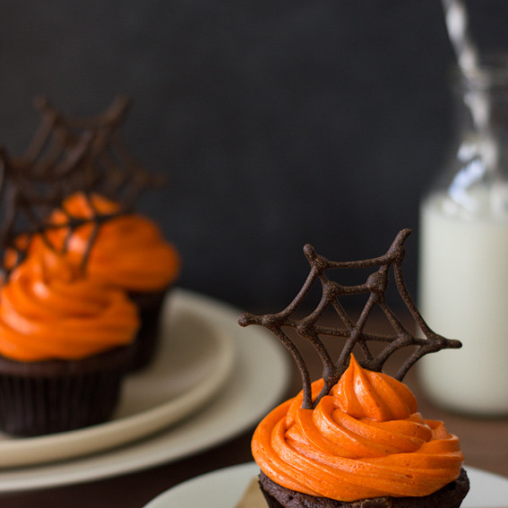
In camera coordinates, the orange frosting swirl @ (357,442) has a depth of 19 inches.
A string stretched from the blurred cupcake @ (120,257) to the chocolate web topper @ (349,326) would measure 10 inches.
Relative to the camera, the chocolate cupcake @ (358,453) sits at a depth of 19 inches.
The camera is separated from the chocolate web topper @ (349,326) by 19 inches.
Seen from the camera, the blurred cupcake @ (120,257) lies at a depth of 28 inches.
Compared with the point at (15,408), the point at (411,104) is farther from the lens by 7 inches.
